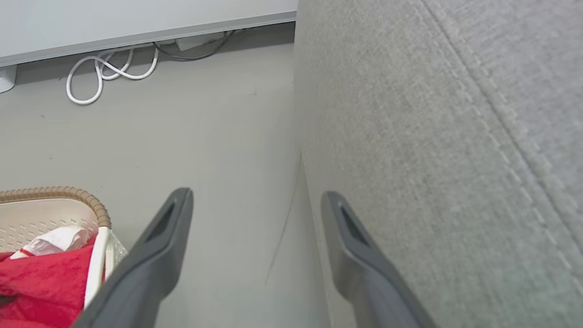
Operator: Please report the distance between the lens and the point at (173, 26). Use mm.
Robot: Maybe 614 millimeters.
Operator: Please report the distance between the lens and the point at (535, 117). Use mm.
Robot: Maybe 106 millimeters.
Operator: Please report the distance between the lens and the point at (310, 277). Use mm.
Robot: Maybe 408 millimeters.
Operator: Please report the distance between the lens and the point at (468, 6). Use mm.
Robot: Maybe 141 millimeters.
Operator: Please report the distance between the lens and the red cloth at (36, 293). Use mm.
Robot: Maybe 264 millimeters.
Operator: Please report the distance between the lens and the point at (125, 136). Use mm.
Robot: Maybe 553 millimeters.
